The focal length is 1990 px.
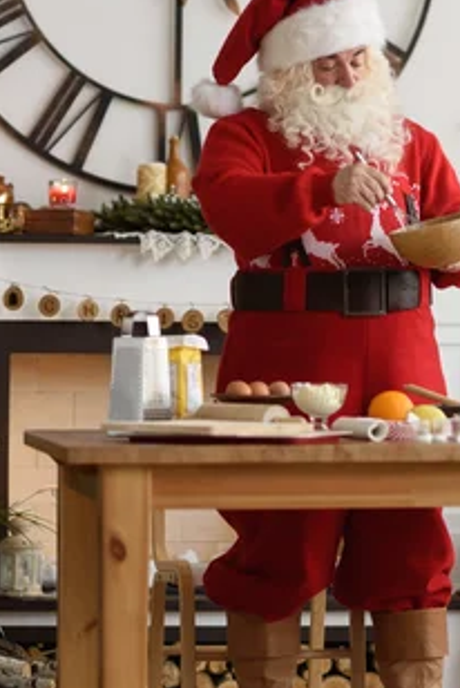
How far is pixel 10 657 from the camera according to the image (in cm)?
463

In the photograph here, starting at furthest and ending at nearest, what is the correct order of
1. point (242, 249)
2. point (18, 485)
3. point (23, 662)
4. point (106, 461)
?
point (18, 485)
point (23, 662)
point (242, 249)
point (106, 461)

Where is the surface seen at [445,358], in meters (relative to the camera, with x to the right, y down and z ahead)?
(0.60, 0.04, 5.52)

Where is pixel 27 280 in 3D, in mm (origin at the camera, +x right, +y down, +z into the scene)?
(-542, -171, 5324)

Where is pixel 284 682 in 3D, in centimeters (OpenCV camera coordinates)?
(10, 63, 372)

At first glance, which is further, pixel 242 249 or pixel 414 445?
pixel 242 249

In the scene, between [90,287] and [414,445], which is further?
[90,287]

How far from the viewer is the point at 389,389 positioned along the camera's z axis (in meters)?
3.64

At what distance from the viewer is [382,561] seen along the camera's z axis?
3740 millimetres

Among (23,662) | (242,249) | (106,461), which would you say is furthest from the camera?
(23,662)

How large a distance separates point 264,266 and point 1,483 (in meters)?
1.83

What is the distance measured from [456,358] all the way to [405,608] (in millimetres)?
1881

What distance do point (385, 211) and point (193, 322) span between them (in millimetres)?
1765

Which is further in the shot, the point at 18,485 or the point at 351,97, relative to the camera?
the point at 18,485

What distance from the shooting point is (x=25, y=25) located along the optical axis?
18.1 feet

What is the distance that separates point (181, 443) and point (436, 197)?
103 cm

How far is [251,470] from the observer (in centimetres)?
303

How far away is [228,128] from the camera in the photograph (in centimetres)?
373

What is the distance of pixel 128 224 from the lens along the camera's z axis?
5349mm

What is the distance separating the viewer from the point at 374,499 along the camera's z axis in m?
3.08

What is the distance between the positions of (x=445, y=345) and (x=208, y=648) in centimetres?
162

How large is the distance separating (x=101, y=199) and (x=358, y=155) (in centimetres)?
193

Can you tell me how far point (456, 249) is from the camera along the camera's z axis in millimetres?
3364
